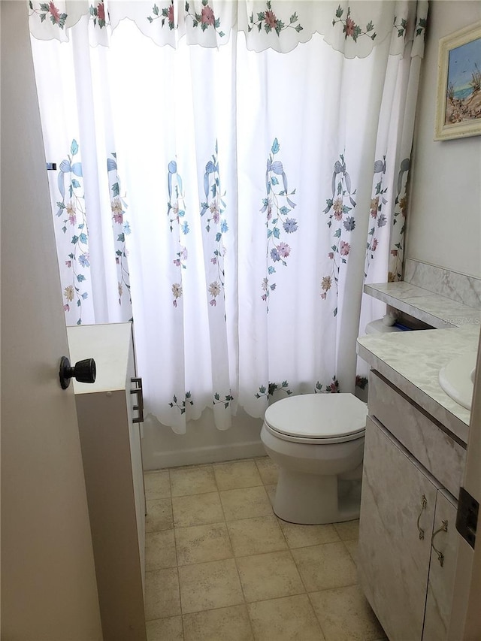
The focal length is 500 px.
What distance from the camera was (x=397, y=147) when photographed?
2229 mm

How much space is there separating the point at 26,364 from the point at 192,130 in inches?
63.4

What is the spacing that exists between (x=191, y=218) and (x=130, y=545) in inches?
52.3

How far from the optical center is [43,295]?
2.76 ft

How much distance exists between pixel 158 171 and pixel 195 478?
1429 millimetres

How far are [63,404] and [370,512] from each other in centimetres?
98

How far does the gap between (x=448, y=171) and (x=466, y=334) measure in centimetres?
82

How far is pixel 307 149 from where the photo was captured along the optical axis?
2.17 m

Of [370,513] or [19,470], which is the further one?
[370,513]

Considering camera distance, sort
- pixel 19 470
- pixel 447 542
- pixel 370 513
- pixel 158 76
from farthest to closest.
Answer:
pixel 158 76
pixel 370 513
pixel 447 542
pixel 19 470

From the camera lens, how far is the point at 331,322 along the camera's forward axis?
2.38 metres

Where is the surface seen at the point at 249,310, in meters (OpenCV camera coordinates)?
(0.04, -0.04, 2.29)

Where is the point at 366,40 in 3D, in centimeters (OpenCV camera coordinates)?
(53, -117, 207)

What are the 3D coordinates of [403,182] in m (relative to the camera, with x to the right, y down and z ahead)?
(0.74, -0.63, 2.25)

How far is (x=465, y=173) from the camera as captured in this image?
75.7 inches

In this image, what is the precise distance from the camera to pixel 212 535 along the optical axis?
6.59ft

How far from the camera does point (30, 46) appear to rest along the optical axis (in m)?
0.87

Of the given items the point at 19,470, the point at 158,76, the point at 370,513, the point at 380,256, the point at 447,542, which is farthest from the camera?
the point at 380,256

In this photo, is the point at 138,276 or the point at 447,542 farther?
the point at 138,276

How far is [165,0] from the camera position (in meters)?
1.90

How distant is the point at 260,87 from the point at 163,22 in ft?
1.46

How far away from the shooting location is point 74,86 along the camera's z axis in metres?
1.93

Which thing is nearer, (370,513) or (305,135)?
(370,513)
